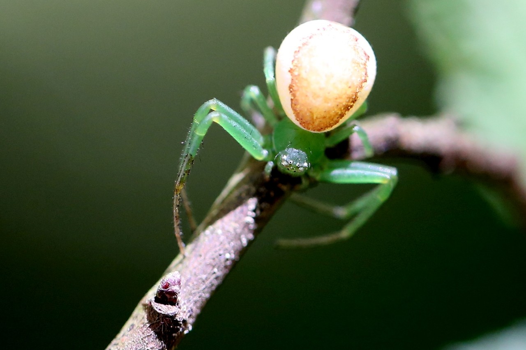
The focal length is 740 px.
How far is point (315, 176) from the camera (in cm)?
4.5
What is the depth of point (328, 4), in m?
0.045
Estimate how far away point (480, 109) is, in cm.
5.5
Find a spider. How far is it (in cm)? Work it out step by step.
Location: (309, 122)
Edge pixels: (279, 244), (331, 22)
Span in pixels = √((331 - 279)² + (244 - 22)²) = 228 px
True span ≈ 1.3 cm
Depth = focal length · true span / span in pixels = 740 · 1.3 / 228 = 4.2 cm
